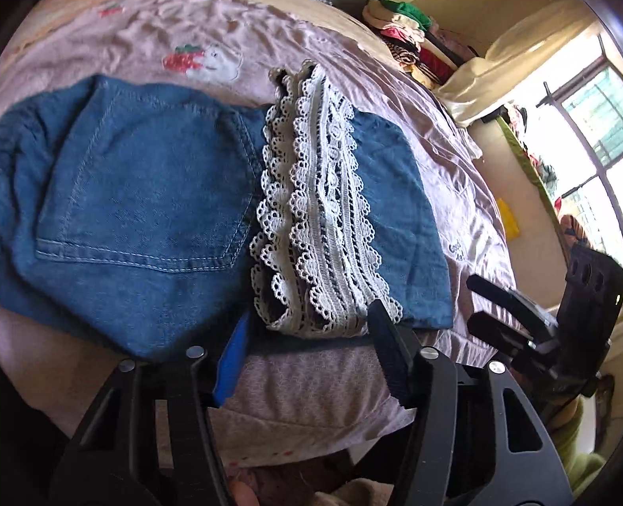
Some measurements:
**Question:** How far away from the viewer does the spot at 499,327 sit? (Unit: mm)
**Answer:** Roughly 114 mm from the viewpoint.

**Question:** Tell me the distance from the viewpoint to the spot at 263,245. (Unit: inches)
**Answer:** Close to 5.0 in.

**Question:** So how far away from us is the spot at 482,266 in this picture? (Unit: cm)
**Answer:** The spot at 482,266 sits about 29.6 cm away.

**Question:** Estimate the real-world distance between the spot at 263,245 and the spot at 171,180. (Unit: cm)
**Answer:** Straight line: 6.0 cm.

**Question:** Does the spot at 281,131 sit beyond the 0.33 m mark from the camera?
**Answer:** no

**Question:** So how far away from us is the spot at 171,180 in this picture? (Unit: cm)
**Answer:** 10.4 cm or so.

